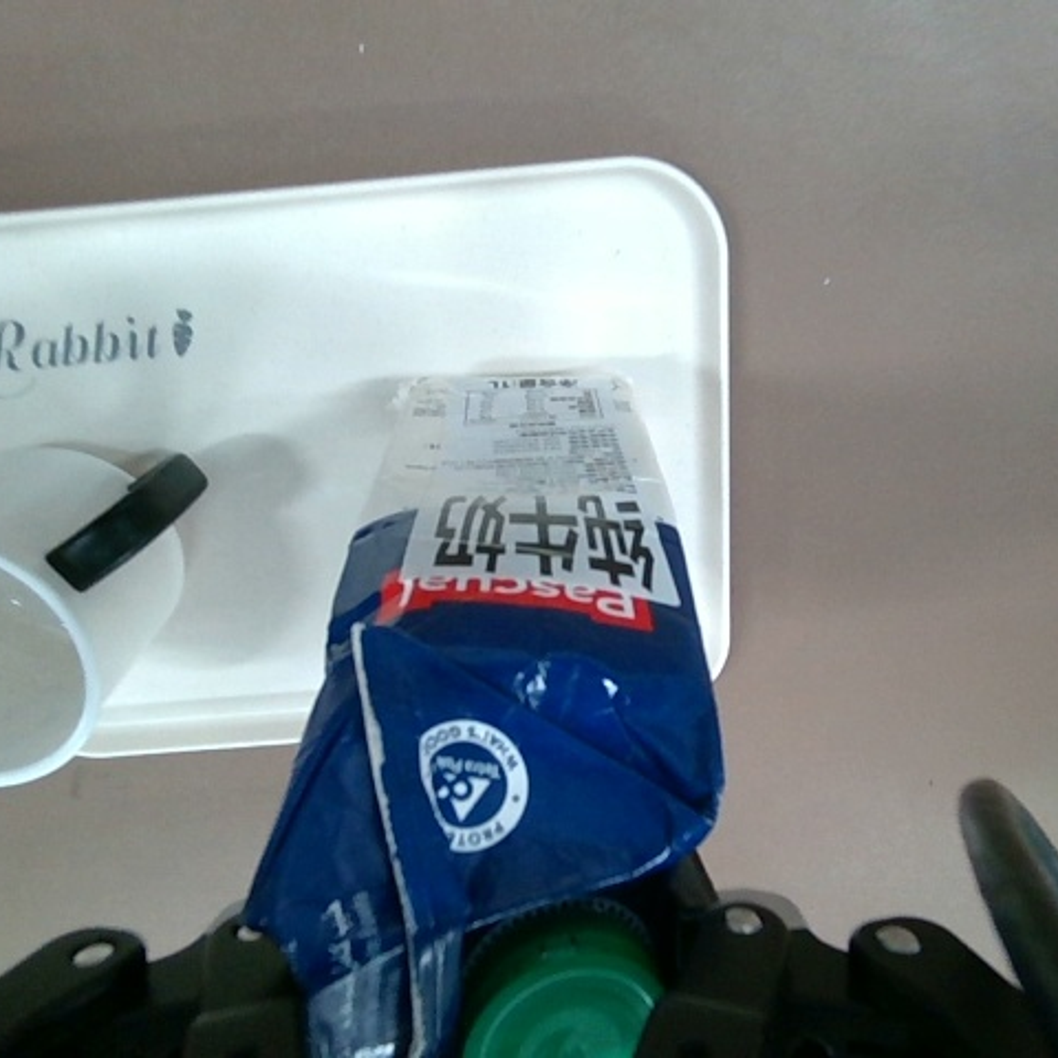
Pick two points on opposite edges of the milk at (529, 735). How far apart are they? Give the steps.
Actual span ~ 5.8 cm
Edge pixels: (327, 676), (721, 792)
Apparent span = sqrt((721 - 327)**2 + (792 - 676)**2) = 411 px
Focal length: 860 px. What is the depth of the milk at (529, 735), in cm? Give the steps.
Depth = focal length * actual span / apparent span = 860 * 5.8 / 411 = 12.1 cm
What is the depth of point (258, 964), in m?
0.11
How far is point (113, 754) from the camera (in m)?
0.37
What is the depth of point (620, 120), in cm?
28.1
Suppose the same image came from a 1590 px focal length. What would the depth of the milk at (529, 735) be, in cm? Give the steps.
Depth = focal length * actual span / apparent span = 1590 * 5.8 / 411 = 22.4 cm
